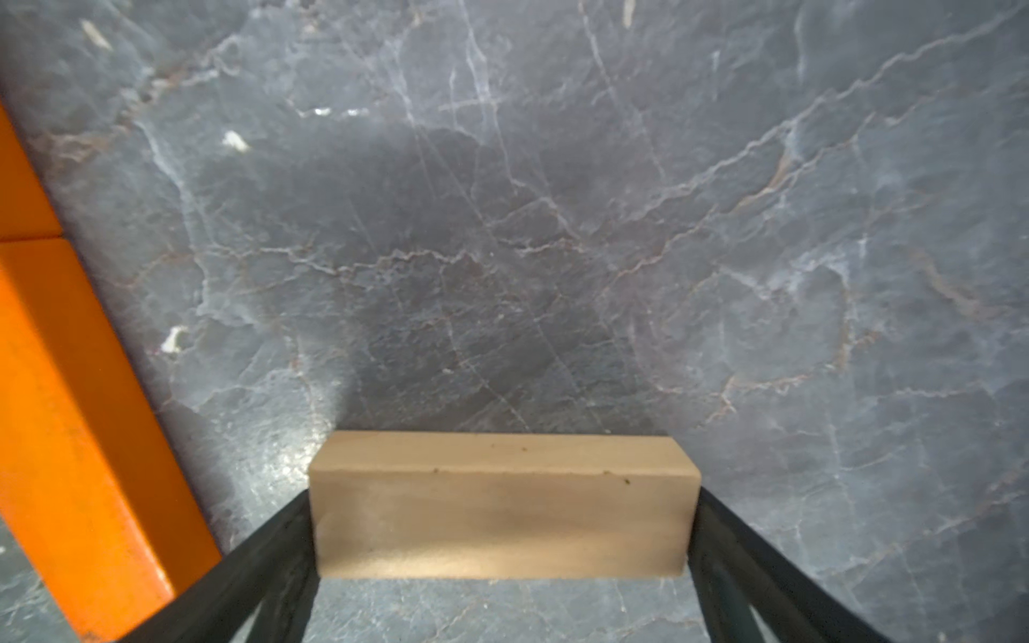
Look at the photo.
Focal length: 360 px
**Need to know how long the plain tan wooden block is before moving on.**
Taking its longest dimension, the plain tan wooden block measures about 88 millimeters.

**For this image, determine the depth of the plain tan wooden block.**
In this image, the depth of the plain tan wooden block is roughly 81 millimeters.

